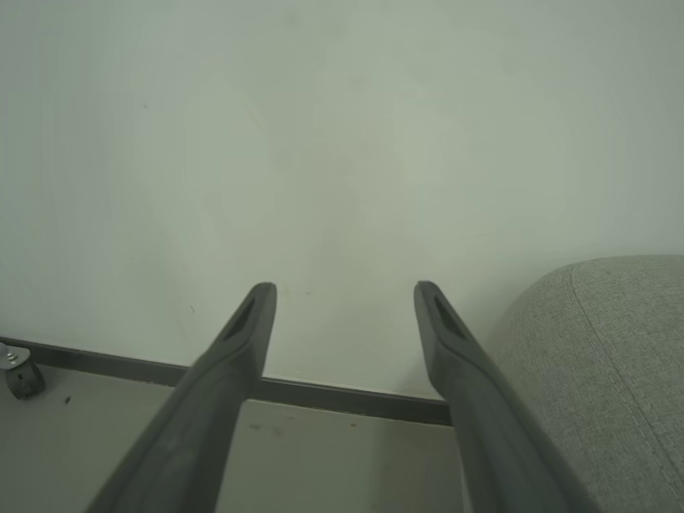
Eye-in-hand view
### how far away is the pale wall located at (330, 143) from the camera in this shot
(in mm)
About 318 mm from the camera.

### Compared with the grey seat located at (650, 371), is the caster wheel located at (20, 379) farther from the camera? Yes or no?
yes

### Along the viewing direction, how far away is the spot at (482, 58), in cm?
It's 25.8 cm away.

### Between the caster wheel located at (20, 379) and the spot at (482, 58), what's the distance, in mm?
About 746 mm, straight-line.

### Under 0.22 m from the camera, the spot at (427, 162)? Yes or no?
no

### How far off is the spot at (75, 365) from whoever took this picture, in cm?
Maybe 58.5 cm.

